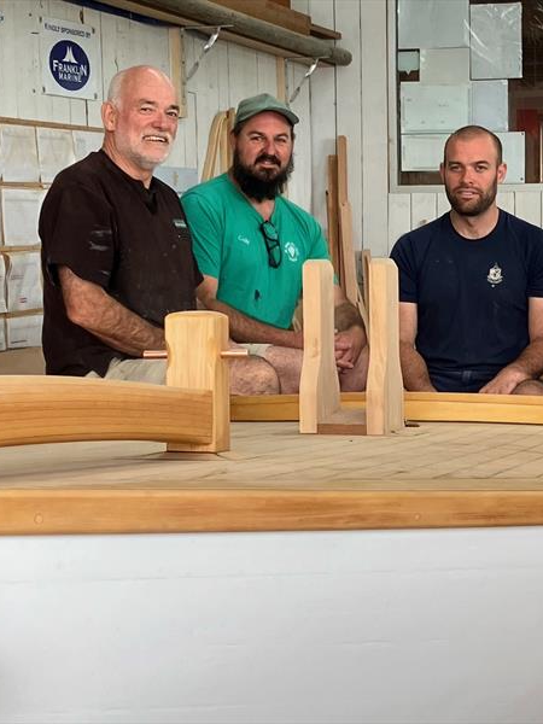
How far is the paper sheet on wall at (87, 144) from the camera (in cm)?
444.9
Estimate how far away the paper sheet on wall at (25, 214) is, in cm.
409.4
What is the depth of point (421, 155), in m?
6.434
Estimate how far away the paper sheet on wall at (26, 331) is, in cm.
414.1
